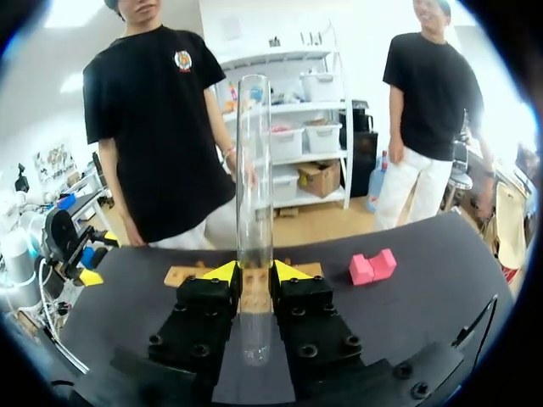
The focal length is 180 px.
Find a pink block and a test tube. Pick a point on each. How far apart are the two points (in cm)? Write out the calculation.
Pink block: at (373, 265), depth ≈ 26.9 cm
Test tube: at (253, 213), depth ≈ 10.0 cm
Gap in the image plane ≈ 24.4 cm
Depth gap = 26.9 − 10.0 = 16.9 cm
Total distance = √(gap in the image plane² + depth gap²) = √(24.4² + 16.9²) = 29.7 cm
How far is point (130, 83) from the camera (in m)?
0.264
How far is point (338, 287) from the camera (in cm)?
27.2
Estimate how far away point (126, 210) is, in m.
0.416
